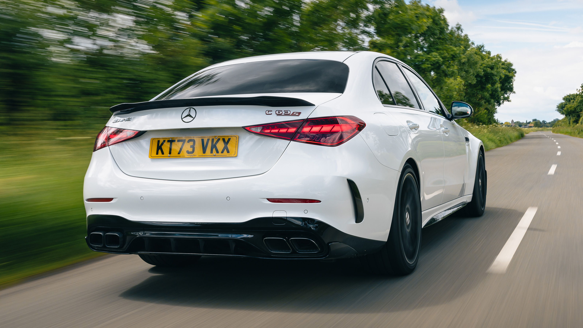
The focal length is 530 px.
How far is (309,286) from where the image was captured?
3.57 metres

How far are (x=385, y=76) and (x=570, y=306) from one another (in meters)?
2.11

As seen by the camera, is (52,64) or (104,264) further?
(52,64)

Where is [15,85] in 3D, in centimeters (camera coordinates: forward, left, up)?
(686, 359, 102)

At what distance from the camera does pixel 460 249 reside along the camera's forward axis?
469 cm

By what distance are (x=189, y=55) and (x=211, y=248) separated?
22.2ft

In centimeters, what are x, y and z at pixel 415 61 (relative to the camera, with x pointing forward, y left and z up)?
(2419, -570, 469)

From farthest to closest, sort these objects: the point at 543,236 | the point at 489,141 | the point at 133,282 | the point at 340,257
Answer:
the point at 489,141, the point at 543,236, the point at 133,282, the point at 340,257

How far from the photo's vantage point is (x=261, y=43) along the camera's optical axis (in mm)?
11539

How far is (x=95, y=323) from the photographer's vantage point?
2949mm

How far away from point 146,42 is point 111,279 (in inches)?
224

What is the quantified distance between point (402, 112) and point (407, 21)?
1577 cm

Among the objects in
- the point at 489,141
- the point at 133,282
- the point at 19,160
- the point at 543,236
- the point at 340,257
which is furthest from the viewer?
the point at 489,141

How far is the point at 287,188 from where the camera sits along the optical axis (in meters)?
2.94

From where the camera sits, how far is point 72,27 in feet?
25.2

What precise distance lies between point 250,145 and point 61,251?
244 cm

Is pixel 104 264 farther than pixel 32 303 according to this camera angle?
Yes

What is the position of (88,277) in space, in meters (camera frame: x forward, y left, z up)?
(4.00, 1.54, -0.86)

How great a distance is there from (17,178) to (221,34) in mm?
6195

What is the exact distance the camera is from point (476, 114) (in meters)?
51.5

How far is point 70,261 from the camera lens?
448cm

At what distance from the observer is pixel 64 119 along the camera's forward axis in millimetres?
7215
